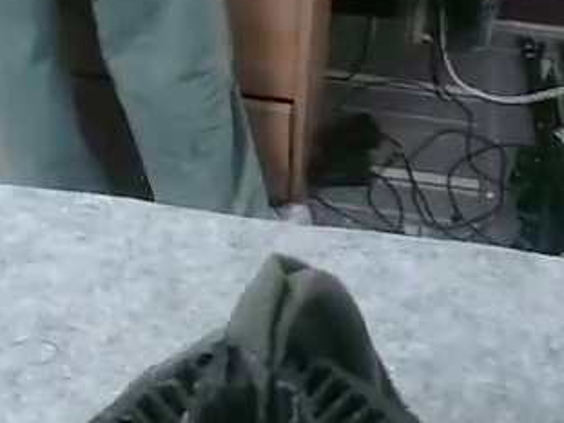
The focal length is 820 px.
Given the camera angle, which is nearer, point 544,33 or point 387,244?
point 387,244

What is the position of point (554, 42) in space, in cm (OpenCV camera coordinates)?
(47.5, -29.5, 143.2)

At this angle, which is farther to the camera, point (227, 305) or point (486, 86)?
point (486, 86)

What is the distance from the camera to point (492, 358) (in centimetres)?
31.0

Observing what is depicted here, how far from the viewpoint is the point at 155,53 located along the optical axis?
0.87 metres

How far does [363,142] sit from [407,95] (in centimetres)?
14.9

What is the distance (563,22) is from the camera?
1.47 m

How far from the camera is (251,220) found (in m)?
0.35

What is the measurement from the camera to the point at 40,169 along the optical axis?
1.04 meters

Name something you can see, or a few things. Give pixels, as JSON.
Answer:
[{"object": "olive shirt", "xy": [292, 309]}]

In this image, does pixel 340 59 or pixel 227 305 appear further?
pixel 340 59

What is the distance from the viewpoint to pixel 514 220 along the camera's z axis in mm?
1212

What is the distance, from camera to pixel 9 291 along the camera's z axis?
0.33 metres

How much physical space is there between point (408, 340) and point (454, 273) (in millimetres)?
37

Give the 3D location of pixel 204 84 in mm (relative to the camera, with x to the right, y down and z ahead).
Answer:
(-85, -139, 908)

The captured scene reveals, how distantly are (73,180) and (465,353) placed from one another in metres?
0.84

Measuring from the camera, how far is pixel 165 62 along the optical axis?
0.88 m

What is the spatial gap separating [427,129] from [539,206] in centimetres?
23.6
